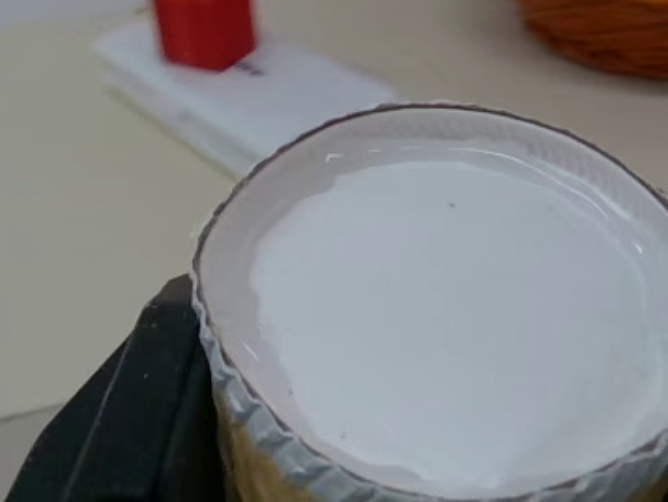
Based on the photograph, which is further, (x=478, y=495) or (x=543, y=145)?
(x=543, y=145)

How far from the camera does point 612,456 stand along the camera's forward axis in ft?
0.207

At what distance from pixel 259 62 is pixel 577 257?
337mm

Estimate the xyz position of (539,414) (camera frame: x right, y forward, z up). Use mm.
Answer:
(19, 67, -15)

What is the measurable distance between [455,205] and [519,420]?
0.097ft

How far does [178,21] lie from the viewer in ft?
1.244

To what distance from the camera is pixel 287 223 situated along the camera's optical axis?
0.281ft

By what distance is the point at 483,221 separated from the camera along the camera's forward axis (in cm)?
8.5

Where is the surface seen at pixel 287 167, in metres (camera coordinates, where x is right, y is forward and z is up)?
(-0.006, 0.091, 0.010)

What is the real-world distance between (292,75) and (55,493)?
340 millimetres

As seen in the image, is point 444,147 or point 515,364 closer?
point 515,364

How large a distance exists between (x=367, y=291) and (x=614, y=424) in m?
0.028

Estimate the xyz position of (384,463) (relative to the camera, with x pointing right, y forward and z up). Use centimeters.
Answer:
(0.4, 6.3, -1.8)

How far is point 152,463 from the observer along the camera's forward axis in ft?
0.204

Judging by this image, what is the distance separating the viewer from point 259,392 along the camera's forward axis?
6.8 centimetres

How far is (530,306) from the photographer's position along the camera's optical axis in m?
0.076

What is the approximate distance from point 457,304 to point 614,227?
0.070 ft

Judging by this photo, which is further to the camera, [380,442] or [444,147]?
[444,147]

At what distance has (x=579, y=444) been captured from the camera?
6.4cm

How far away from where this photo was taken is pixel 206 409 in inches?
2.88
